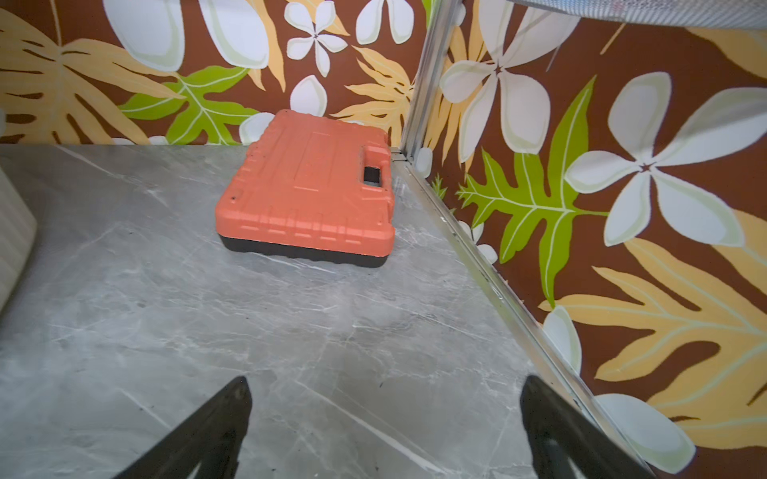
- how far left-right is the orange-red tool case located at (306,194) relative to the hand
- 9 cm left
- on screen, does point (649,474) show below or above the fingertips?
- below
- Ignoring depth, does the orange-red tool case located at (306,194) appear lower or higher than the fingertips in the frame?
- higher
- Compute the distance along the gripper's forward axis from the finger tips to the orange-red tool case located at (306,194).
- 24 cm
